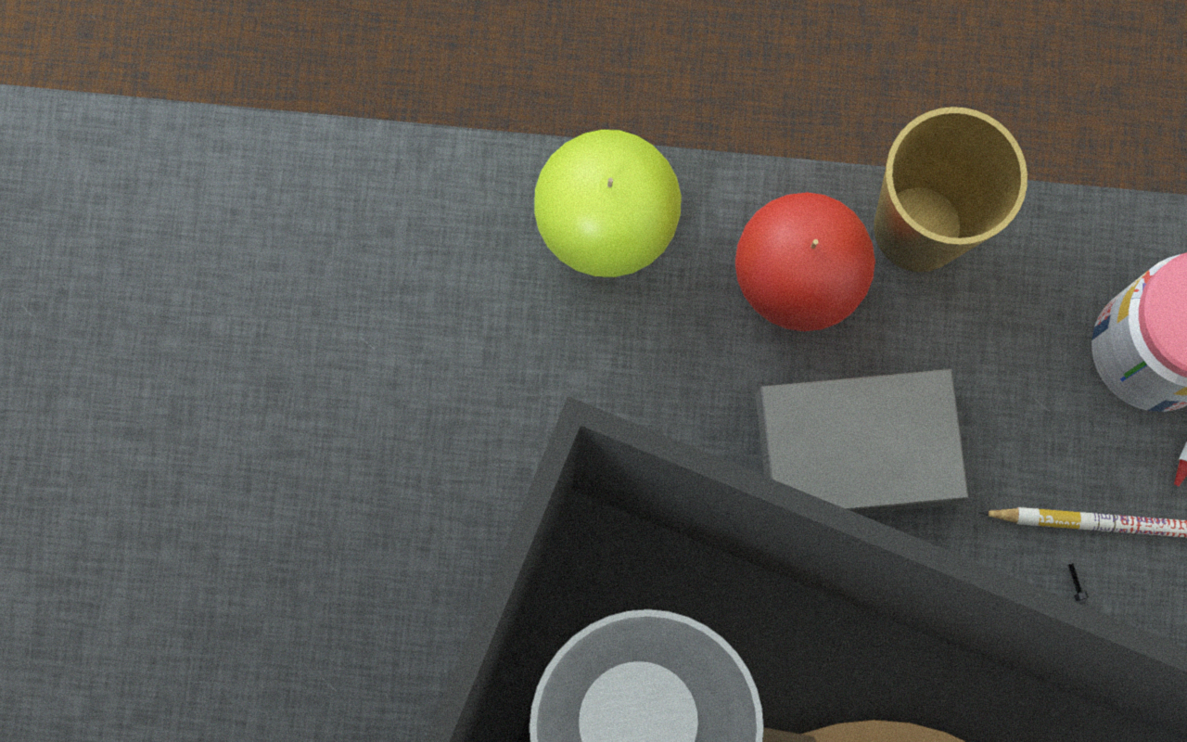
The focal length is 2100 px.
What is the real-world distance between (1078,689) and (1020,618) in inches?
6.59

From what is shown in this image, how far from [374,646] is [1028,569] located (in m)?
0.344

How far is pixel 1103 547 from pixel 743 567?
7.49 inches

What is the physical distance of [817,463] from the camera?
107.9cm

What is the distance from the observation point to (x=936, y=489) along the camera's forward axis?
1.078 metres

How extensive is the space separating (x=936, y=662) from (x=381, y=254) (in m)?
0.362

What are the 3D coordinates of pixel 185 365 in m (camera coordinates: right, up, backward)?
(-0.216, 0.003, -1.108)

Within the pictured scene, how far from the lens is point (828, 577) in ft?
3.376

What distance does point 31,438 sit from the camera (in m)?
1.099

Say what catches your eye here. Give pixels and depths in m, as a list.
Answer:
- bolt (1077, 584): 1.095 m
- cup (948, 187): 1.121 m

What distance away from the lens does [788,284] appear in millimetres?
1062

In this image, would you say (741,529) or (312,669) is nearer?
(741,529)

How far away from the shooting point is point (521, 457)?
110.4 cm

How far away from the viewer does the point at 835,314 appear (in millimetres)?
1075

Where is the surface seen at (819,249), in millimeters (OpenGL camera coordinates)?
(114, 61, -1060)

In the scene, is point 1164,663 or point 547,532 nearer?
point 1164,663

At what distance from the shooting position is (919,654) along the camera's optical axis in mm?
1088

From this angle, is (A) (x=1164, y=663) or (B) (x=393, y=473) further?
(B) (x=393, y=473)
